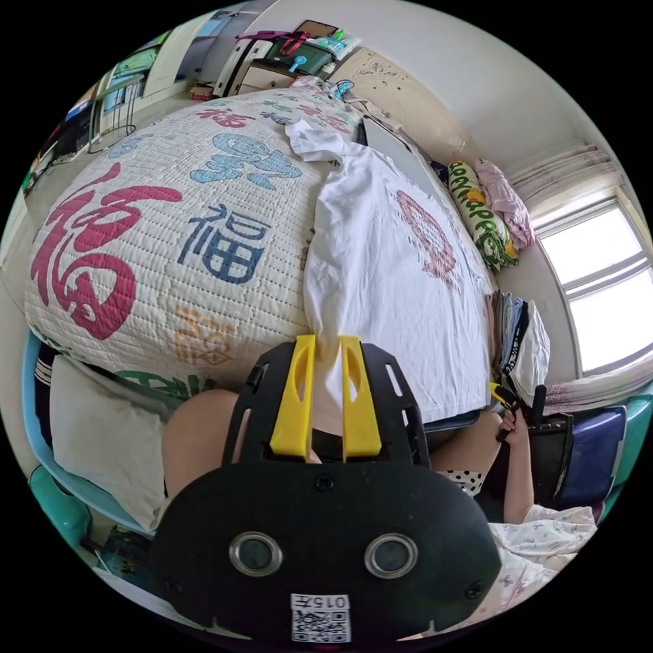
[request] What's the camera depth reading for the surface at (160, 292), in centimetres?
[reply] I'd estimate 19.6 centimetres.
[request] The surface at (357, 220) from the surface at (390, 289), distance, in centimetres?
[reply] Roughly 18.0 centimetres in a straight line.
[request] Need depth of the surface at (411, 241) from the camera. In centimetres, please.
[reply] Its depth is about 52.2 centimetres.
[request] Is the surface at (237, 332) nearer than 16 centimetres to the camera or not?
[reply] nope
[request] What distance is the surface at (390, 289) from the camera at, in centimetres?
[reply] That's 40.1 centimetres.
